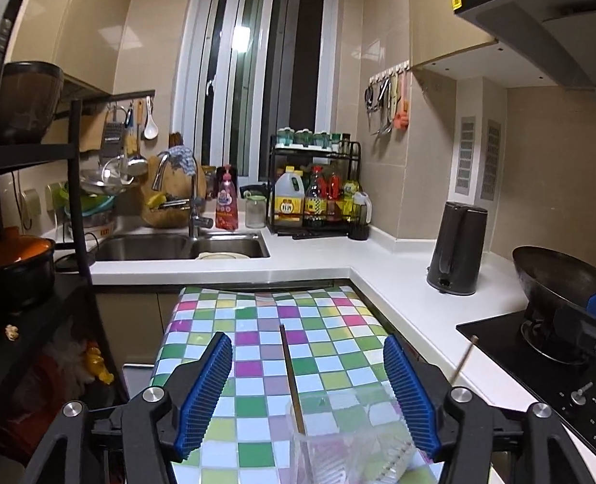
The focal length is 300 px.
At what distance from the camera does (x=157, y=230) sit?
1207 millimetres

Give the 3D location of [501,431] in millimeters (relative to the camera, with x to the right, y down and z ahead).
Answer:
(58, 53, 56)

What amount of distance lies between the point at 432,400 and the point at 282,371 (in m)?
0.471

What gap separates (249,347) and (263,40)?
1409mm

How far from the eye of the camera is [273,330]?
0.618 meters

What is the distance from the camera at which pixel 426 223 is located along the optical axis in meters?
1.045

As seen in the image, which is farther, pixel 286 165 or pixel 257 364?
pixel 286 165

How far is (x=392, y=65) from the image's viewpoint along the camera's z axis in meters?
0.992

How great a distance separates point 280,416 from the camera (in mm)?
392

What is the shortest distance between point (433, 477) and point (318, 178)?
3.751 feet

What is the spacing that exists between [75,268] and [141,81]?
900 mm

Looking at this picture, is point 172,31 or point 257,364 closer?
point 257,364

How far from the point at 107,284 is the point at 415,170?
1.082m

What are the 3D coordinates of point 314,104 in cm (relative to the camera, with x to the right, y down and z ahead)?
(7.7, -69.6, 138.0)

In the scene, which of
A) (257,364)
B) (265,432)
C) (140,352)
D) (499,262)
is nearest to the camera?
(265,432)

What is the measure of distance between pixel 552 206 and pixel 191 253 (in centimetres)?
129.1

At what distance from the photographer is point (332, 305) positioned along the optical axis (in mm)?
735

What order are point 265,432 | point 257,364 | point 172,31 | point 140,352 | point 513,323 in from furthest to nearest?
1. point 172,31
2. point 140,352
3. point 513,323
4. point 257,364
5. point 265,432

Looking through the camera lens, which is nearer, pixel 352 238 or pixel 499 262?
pixel 499 262

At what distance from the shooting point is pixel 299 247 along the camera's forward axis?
107.3 centimetres

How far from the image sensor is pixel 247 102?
1.326 metres

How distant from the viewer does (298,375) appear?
1.603ft

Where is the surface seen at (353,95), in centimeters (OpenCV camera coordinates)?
(26.6, -72.8, 132.3)
